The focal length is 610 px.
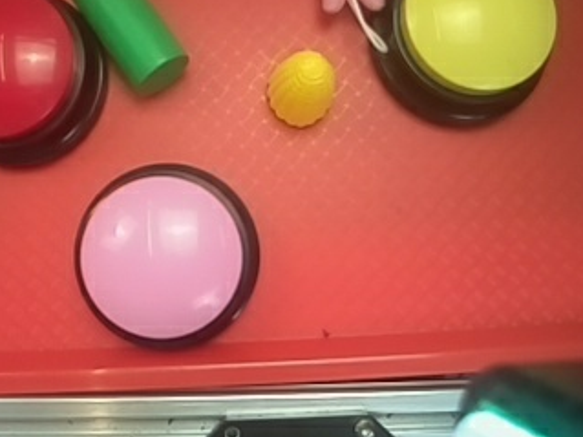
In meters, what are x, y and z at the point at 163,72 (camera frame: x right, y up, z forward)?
(-0.060, 0.069, 0.283)

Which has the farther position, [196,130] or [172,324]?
[196,130]

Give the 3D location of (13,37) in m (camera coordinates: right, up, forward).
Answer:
(-0.123, 0.081, 0.259)

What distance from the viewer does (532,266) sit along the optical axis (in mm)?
308

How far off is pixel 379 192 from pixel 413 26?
79 mm

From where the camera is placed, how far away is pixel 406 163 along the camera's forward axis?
1.000 ft

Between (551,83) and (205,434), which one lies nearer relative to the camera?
(205,434)

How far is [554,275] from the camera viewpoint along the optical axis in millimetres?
309

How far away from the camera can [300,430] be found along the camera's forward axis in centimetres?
27.0

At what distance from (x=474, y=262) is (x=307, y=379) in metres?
0.101

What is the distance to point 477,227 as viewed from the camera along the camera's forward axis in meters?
0.306

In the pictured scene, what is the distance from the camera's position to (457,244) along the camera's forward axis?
30.4 centimetres

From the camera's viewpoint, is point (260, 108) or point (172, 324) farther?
point (260, 108)

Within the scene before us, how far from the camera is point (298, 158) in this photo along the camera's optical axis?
0.300 metres

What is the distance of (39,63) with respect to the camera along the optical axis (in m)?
0.262

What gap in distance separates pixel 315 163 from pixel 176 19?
10.1cm

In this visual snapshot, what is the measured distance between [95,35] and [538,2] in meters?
0.205

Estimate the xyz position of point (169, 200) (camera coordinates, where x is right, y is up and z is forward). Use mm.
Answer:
(-53, 8, 260)

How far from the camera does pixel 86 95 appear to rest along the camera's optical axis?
281 millimetres

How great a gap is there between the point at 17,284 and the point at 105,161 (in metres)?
0.074

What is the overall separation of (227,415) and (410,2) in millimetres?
207
